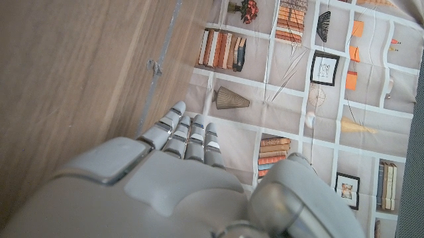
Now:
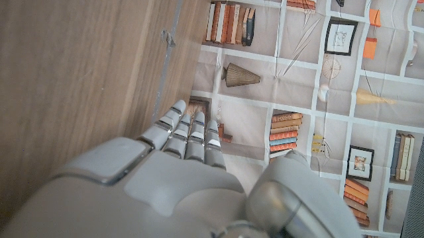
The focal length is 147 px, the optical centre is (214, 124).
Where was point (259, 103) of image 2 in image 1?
[248, 126]
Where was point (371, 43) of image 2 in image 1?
[352, 76]
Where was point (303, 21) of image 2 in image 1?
[290, 52]
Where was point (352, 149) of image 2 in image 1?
[339, 176]
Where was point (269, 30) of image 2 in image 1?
[259, 58]
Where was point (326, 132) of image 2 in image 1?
[314, 158]
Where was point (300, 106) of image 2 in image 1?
[288, 131]
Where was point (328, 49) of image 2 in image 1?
[313, 79]
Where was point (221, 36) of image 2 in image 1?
[213, 61]
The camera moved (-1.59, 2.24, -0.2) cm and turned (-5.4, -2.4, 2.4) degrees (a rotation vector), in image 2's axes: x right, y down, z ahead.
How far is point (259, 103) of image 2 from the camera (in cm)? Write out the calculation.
Same point in image 1: (248, 126)
Lens distortion: small
Corrected for the turn = (248, 126) rotated by (5.4, 2.4, -2.4) degrees = (254, 110)
Parallax in y = 110 - 103 = 7 px, too small to triangulate
Depth by eye ~ 51.8 cm
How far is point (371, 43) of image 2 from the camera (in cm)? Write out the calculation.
Same point in image 1: (352, 76)
Lens distortion: small, but non-square pixels can throw off triangulation
Depth by eye ~ 51.6 cm
